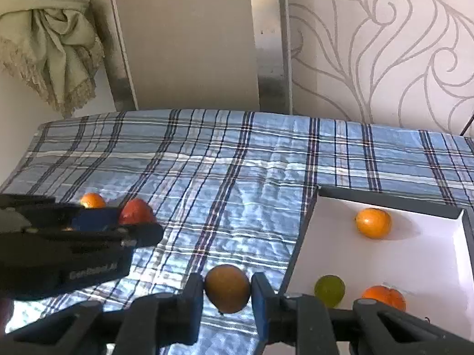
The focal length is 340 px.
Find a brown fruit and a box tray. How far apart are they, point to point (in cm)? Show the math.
Brown fruit: pixel (228, 288), depth ≈ 13.0 cm
Box tray: pixel (465, 282), depth ≈ 25.3 cm
Offset in the image plane ≈ 23.0 cm
Depth offset = 25.3 - 13.0 = 12.3 cm
Straight-line distance = √(offset in the image plane² + depth offset²) = √(23.0² + 12.3²) = 26.1 cm
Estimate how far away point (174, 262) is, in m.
0.347
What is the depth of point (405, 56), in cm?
54.1
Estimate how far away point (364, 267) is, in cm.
30.7
